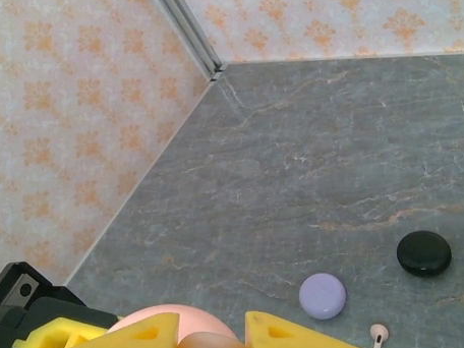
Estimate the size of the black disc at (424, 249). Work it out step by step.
Actual size: about 4.8 cm
Edge pixels: (424, 230), (424, 277)
Size in pixels = 277 - 230 = 47 px
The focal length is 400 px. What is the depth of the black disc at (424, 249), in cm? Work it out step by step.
Depth = focal length * actual size / size in pixels = 400 * 4.8 / 47 = 40.9 cm
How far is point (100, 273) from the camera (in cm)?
65.0
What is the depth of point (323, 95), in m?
0.643
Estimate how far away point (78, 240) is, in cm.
76.8
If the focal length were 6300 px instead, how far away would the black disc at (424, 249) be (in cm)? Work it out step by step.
Depth = focal length * actual size / size in pixels = 6300 * 4.8 / 47 = 643.4 cm
